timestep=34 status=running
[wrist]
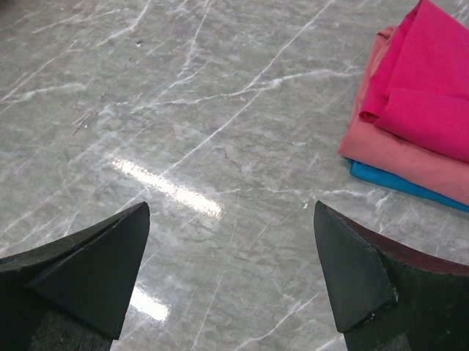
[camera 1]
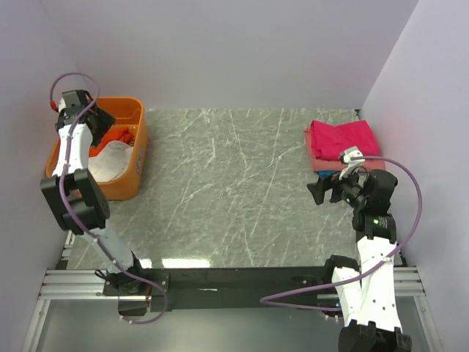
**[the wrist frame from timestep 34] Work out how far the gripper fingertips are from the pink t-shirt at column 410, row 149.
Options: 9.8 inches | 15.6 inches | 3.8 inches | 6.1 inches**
9.8 inches

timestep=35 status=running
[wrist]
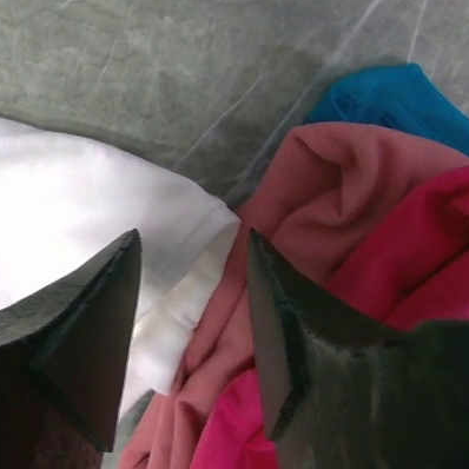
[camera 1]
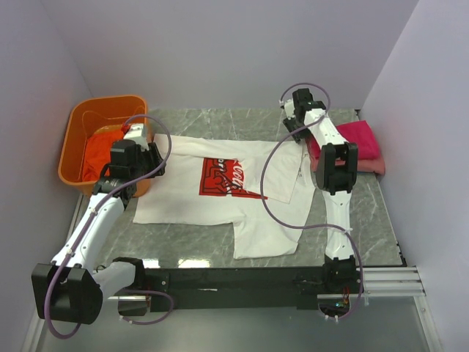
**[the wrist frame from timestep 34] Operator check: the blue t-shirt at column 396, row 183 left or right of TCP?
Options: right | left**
right

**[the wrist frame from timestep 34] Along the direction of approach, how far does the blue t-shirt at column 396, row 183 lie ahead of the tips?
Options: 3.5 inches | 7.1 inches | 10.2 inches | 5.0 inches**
5.0 inches

